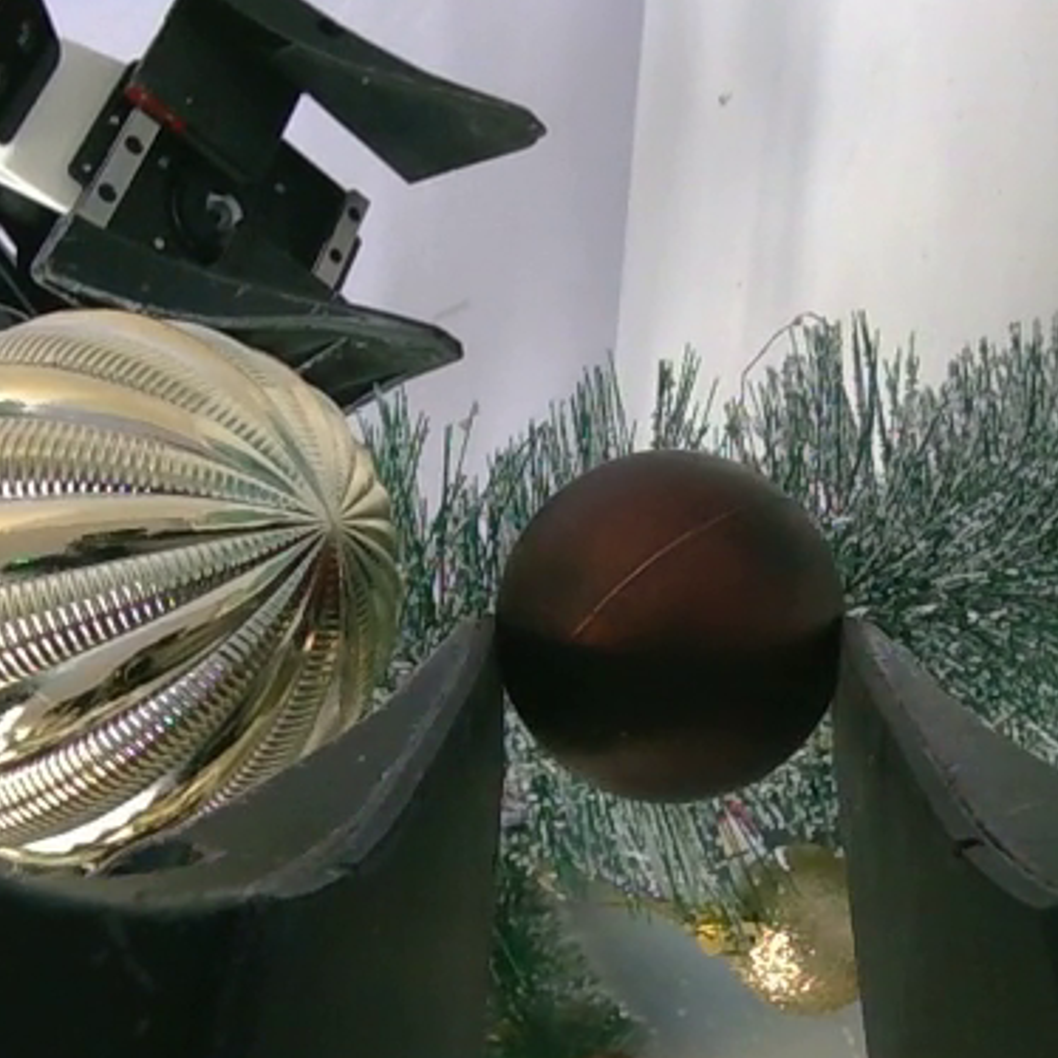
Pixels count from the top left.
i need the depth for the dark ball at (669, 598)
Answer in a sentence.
The dark ball at (669, 598) lies at roughly 5.3 inches from the camera.
